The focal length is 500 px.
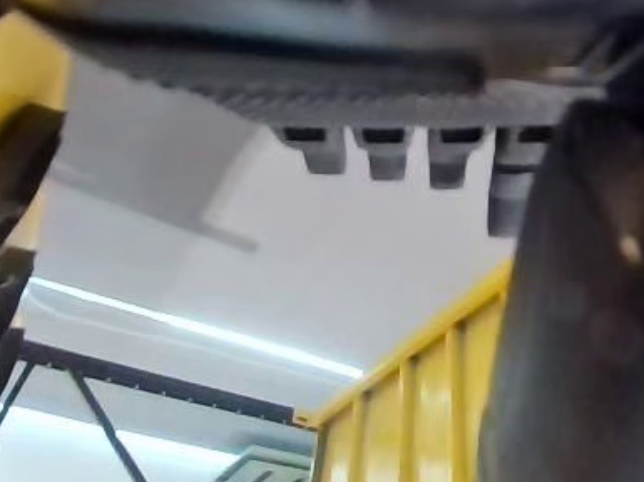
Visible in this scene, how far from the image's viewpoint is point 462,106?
0.065m

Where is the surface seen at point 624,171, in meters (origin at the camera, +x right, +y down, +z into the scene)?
(0.030, -0.007, 0.045)

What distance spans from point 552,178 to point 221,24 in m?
0.041

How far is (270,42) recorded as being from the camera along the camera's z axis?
5.7 centimetres

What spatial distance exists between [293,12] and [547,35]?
2.7 cm

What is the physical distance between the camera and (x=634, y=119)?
0.046 meters

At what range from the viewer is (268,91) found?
2.62 inches

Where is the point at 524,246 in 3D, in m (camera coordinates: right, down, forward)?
(0.025, 0.001, 0.059)

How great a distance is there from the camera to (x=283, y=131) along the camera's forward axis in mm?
98

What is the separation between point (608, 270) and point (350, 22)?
38 millimetres

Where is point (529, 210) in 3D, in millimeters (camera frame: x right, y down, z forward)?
(26, -4, 59)

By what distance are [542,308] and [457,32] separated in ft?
0.109

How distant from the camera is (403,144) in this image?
10.2 cm

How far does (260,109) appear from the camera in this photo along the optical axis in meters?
0.076

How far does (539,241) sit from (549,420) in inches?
0.86

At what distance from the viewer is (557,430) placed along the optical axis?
5.6 cm

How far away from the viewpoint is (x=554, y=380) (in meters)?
0.056

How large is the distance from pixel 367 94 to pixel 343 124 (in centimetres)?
1.6
